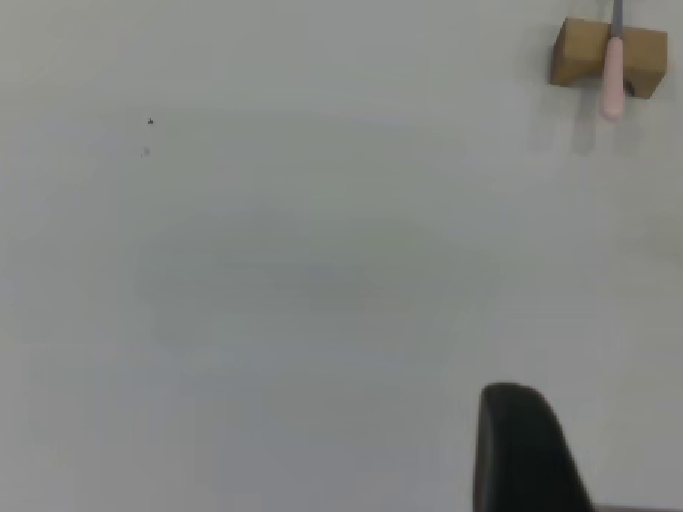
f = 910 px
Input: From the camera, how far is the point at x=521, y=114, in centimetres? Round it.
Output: about 55 cm
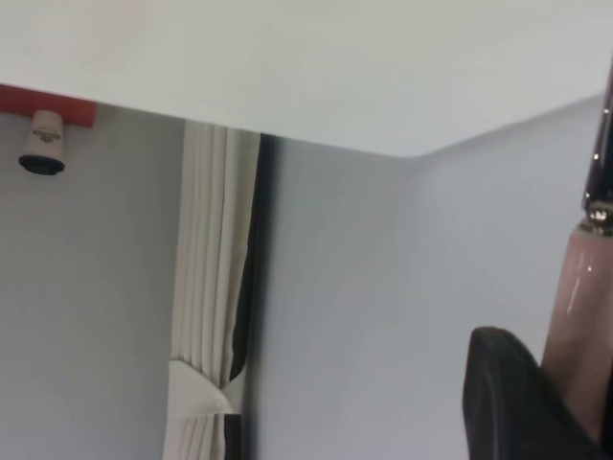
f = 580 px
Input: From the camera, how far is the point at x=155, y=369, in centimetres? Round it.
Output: about 144 cm
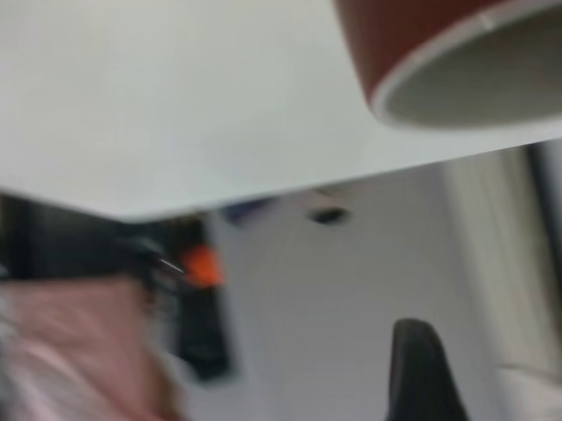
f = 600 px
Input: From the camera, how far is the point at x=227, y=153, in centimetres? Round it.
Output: about 47 cm
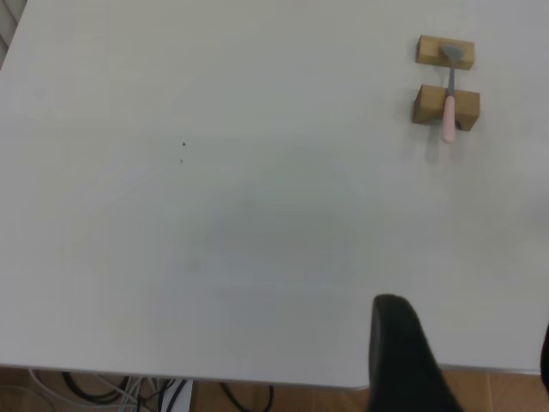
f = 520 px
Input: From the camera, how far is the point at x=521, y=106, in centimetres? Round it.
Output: about 57 cm
